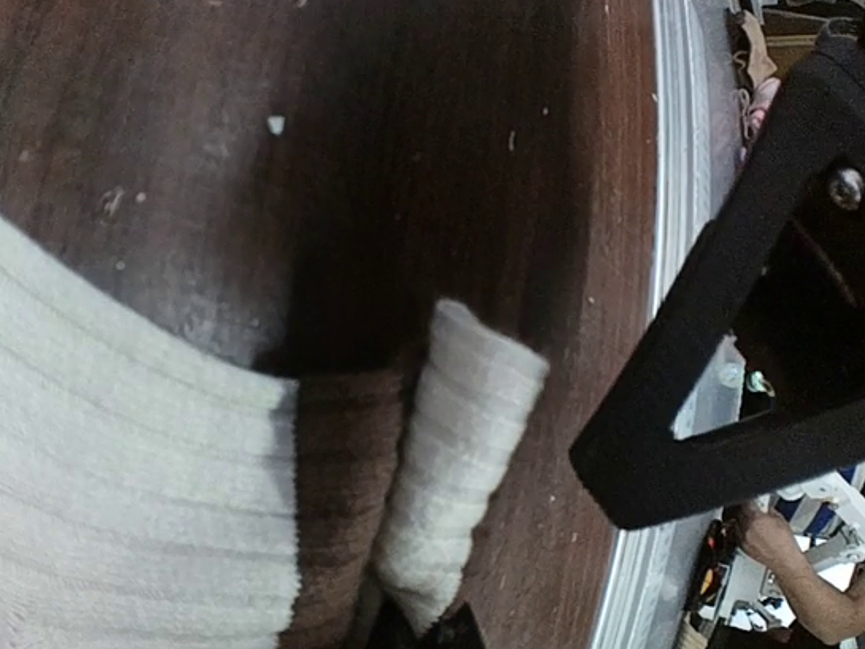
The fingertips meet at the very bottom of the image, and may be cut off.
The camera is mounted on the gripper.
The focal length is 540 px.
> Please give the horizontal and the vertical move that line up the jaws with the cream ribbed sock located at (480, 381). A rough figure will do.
1 cm to the right / 5 cm up
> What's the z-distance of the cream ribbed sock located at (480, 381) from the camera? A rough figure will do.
8 cm
